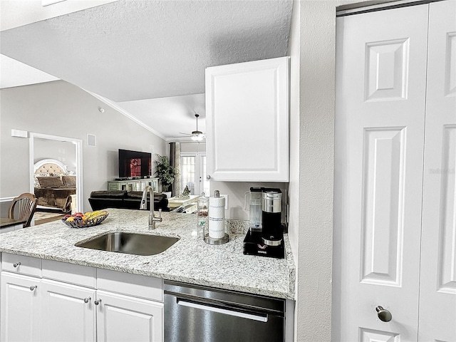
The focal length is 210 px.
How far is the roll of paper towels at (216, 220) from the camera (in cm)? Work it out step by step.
Opposite edges: (216, 197), (216, 239)
Physical size ≈ 27.6 cm
Apparent size = 239 - 197 = 42 px
Depth = focal length × physical size / apparent size = 210 × 27.6 / 42 = 138.0 cm
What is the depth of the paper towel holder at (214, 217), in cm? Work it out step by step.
Opposite edges: (216, 190), (216, 245)
Physical size ≈ 36.3 cm
Apparent size = 245 - 190 = 55 px
Depth = focal length × physical size / apparent size = 210 × 36.3 / 55 = 138.6 cm
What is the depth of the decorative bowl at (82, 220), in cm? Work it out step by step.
Opposite edges: (61, 220), (108, 215)
Physical size ≈ 37.9 cm
Apparent size = √((108 - 61)² + (220 - 215)²) = 47 px
Depth = focal length × physical size / apparent size = 210 × 37.9 / 47 = 169.3 cm
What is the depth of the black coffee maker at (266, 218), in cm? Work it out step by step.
Opposite edges: (267, 188), (263, 256)
Physical size ≈ 38.8 cm
Apparent size = √((267 - 263)² + (256 - 188)²) = 68 px
Depth = focal length × physical size / apparent size = 210 × 38.8 / 68 = 119.8 cm
